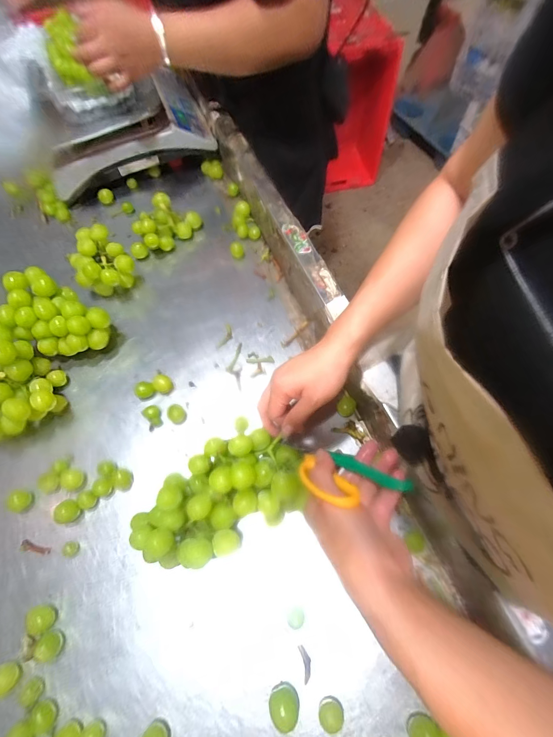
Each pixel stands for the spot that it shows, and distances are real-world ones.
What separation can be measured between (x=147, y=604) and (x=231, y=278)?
18.73 inches

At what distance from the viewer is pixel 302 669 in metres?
0.325

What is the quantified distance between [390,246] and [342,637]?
412 millimetres

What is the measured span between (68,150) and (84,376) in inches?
16.25

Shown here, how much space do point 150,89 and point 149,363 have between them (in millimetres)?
553

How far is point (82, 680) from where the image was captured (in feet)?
1.071

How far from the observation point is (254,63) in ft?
1.687

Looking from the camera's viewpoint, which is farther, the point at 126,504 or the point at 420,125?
the point at 420,125

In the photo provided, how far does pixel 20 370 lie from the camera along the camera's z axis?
427 mm

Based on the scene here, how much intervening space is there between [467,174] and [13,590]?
641 mm

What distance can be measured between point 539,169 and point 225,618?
0.446m

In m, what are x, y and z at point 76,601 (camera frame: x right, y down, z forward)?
(-0.223, 0.259, 0.361)

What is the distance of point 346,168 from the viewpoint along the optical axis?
5.672 ft

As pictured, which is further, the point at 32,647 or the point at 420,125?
the point at 420,125

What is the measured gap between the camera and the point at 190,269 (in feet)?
1.888

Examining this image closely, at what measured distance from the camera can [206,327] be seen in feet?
1.767

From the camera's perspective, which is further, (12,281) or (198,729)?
(12,281)

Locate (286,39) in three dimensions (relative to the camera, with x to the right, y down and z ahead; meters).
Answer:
(0.015, -0.491, 0.483)

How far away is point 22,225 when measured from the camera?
2.134 ft

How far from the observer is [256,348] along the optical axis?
0.493 meters

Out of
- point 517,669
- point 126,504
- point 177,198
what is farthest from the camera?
point 177,198

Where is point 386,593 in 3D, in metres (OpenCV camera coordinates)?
(0.069, 0.140, 0.202)

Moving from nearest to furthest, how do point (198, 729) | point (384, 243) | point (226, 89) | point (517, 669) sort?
point (517, 669) < point (198, 729) < point (226, 89) < point (384, 243)
